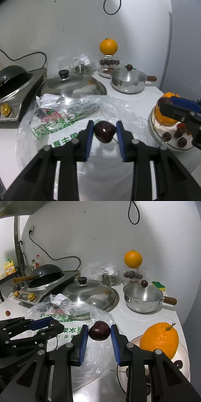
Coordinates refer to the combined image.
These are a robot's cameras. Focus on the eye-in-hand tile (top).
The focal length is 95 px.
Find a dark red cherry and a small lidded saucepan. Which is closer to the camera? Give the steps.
Dark red cherry: pixel (104, 133), depth ≈ 10.6 cm
Small lidded saucepan: pixel (128, 81), depth ≈ 34.1 cm
Comparison: 10.6 < 34.1
Closer: dark red cherry
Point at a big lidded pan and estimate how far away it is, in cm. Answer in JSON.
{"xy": [72, 83], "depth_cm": 32.9}
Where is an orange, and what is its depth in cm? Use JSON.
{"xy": [108, 46], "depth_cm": 41.1}
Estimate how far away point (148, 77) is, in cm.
40.3
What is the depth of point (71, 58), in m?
0.541
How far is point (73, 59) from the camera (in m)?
0.471
